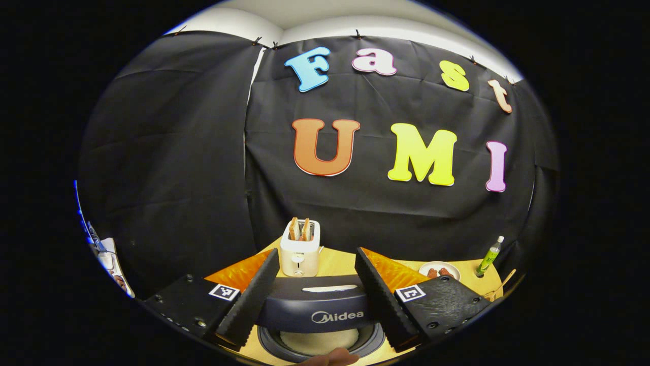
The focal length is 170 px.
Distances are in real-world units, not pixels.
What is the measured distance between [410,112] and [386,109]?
0.113 meters

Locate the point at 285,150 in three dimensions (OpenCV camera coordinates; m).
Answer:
(-0.183, -0.187, 0.738)

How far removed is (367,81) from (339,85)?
0.140 metres

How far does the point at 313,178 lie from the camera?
725mm

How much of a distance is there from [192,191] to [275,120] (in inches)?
22.70

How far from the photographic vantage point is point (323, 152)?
0.703 meters

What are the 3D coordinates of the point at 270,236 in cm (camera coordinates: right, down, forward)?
(-30.6, 33.8, 85.4)

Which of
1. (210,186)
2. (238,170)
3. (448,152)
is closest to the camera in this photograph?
(448,152)

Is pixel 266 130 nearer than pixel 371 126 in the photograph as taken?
No

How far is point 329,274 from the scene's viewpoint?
0.481m

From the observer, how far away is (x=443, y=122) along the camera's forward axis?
557mm

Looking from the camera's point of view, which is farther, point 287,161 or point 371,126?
point 287,161

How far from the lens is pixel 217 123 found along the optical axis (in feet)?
2.032

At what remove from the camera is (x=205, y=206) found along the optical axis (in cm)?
64.3

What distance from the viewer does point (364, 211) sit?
0.699 meters

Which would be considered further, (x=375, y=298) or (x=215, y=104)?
(x=215, y=104)

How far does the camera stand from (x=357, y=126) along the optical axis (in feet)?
2.149

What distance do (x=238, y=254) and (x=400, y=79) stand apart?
4.650ft

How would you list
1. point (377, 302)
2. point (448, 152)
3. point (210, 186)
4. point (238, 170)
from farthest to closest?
point (238, 170)
point (210, 186)
point (448, 152)
point (377, 302)

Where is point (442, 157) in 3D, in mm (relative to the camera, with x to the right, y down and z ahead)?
(540, -142, 581)

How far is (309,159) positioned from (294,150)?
0.286 ft

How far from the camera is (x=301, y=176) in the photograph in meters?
0.734

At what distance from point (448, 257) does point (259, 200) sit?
1.128 meters
